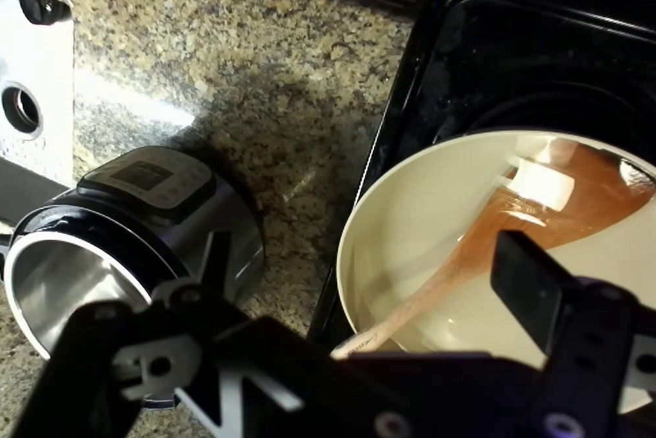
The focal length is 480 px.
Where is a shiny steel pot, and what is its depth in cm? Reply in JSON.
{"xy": [113, 240], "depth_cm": 43.2}
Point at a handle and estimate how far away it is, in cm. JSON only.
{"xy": [0, 245], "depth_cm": 50.4}
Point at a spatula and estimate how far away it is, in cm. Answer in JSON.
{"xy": [572, 190], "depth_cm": 38.4}
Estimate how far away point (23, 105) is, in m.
0.907
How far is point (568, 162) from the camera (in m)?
0.372
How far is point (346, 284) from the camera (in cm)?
46.5
